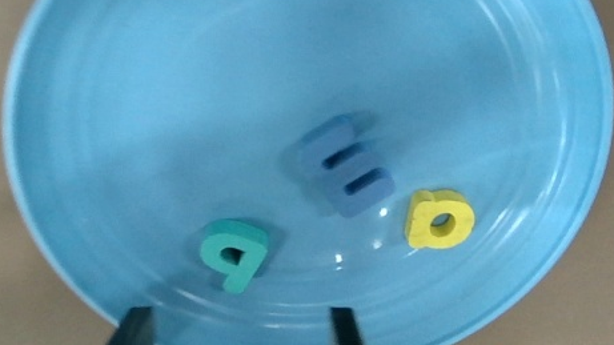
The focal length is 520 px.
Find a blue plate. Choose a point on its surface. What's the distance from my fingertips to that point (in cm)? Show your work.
Where the fingertips would meet: pixel (240, 332), depth ≈ 16.4 cm
Blue plate: pixel (243, 13), depth ≈ 16.5 cm
Forward = object depth - fingertip depth = 16.5 - 16.4 = 0.1 cm
Right of the fingertips ≈ 0.1 cm
Down from the fingertips ≈ -10.2 cm
Total distance = √(forward² + right² + down²) = √(0.1² + 0.1² + (-10.2)²) = 10.2 cm
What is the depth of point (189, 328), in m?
0.209
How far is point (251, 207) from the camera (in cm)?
19.8
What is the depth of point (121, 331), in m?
0.140
